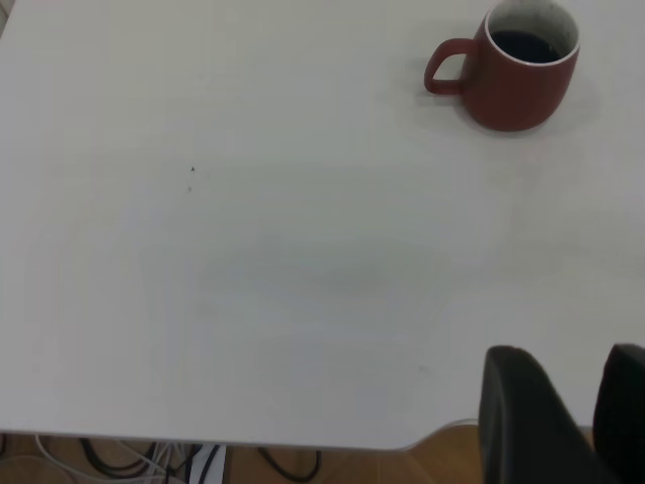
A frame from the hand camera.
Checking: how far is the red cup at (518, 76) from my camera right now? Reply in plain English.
The distance from the camera to the red cup at (518, 76) is 518 millimeters.
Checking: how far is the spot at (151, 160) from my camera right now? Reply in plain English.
The distance from the camera to the spot at (151, 160) is 574 millimeters.
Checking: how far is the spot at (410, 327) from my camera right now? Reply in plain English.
The distance from the camera to the spot at (410, 327) is 495 millimeters.
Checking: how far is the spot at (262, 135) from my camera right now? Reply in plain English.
The distance from the camera to the spot at (262, 135) is 585 millimeters.
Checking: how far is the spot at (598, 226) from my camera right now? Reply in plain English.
The distance from the camera to the spot at (598, 226) is 533 millimeters.
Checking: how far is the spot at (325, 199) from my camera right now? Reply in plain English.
The distance from the camera to the spot at (325, 199) is 552 millimeters.
